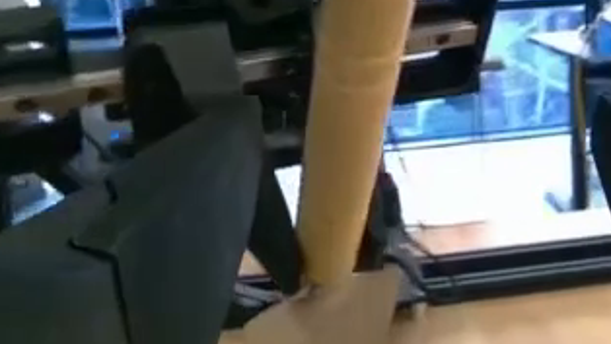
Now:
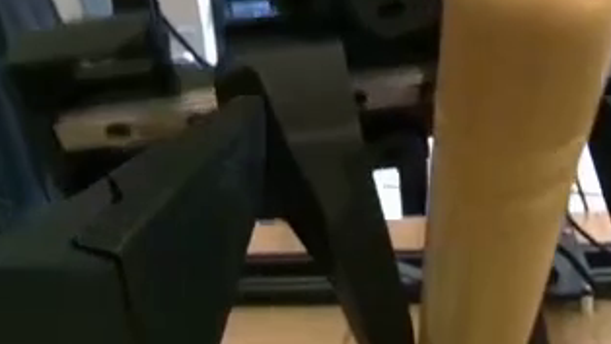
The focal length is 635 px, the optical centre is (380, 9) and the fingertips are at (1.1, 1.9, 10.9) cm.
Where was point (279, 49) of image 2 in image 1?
[177, 29]
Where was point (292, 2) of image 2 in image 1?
out of view
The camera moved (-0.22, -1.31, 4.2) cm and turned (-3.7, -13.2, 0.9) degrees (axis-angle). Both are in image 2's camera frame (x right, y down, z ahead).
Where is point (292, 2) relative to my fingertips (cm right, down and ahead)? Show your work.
In image 1: out of view, so can't triangulate
Depth by eye ≈ 16.6 cm
Right of the camera = (x − centre x) × depth ÷ focal length = (292 − 380) × 16.6 ÷ 635 = -2.3 cm
Down from the camera = (y − centre y) × depth ÷ focal length = (2 − 9) × 16.6 ÷ 635 = -0.2 cm
From the fingertips = (right, down, depth) − fingertips = (-2.3, -0.2, 16.6) − (1.1, 1.9, 10.9) = (-3.4, -2.1, 5.7) cm
Between the fingers? no
